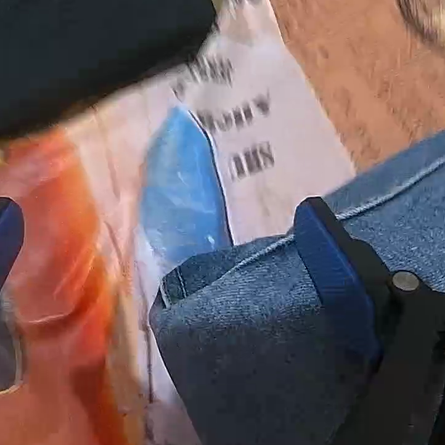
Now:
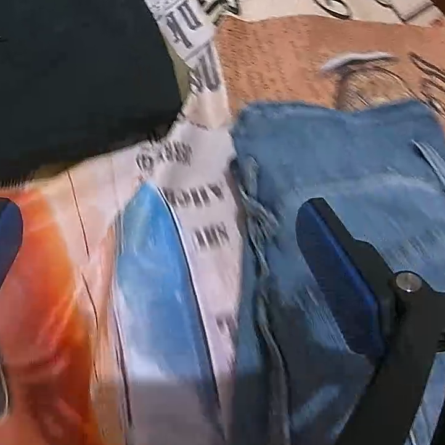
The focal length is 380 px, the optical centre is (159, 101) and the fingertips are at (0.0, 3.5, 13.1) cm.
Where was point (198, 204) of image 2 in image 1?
[239, 124]
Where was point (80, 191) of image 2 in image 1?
[108, 127]
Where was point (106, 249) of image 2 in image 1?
[135, 187]
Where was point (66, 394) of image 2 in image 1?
[85, 357]
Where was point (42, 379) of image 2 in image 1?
[58, 337]
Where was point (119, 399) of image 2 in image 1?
[139, 364]
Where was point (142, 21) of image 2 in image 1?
out of view
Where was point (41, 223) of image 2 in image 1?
[65, 167]
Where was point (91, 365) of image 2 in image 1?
[113, 323]
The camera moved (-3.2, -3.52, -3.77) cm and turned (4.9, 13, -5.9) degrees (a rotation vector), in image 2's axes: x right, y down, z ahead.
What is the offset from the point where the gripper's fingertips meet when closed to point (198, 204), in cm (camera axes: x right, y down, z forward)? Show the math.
Same point in image 1: (239, 124)
Lens distortion: small
Without the rotation = (239, 124) rotated by (-4.9, -13, 5.9) degrees = (148, 160)
Shift in x = 148 − 198 = -50 px
Pixels from centre = 148 − 159 = -11 px
Depth = (focal length × move right − pixels from centre × move ahead) / shift = (380 × (-3.2) − (-11) × (-3.77)) / (-50) = (-1216 − 41.47) / (-50) = -1257.47 / (-50) = 25.1 cm
Right of the camera ≈ 2.7 cm
Down from the camera ≈ 7.0 cm
Offset = (right, down, depth) − fingertips = (2.7, 7.0, 25.1) − (0.0, 3.5, 13.1) = (2.7, 3.5, 12.0) cm
Between the fingers? no
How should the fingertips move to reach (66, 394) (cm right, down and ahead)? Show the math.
Same point in image 1: (85, 357)
Lens distortion: large, but it has little effect on this depth
Without the rotation = (85, 357) rotated by (-4.9, -13, 5.9) degrees = (-52, 417)
Shift in x = -52 − 66 = -118 px
Pixels from centre = -52 − 159 = -211 px
Depth = (focal length × move right − pixels from centre × move ahead) / shift = (380 × (-3.2) − (-211) × (-3.77)) / (-118) = (-1216 − 795.47) / (-118) = -2011.47 / (-118) = 17.0 cm
Right of the camera ≈ -5.5 cm
Down from the camera ≈ 17.4 cm
Offset = (right, down, depth) − fingertips = (-5.5, 17.4, 17.0) − (0.0, 3.5, 13.1) = (-5.5, 13.9, 3.9) cm
Between the fingers? no
